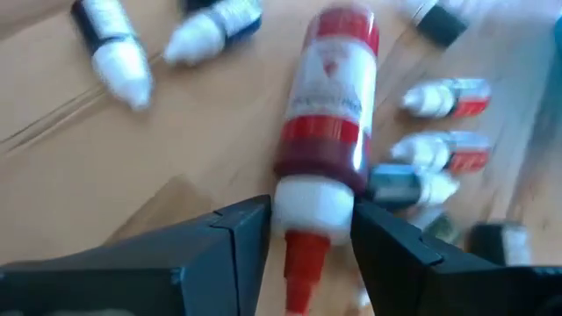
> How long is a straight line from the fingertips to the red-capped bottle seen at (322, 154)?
About 0.026 metres.
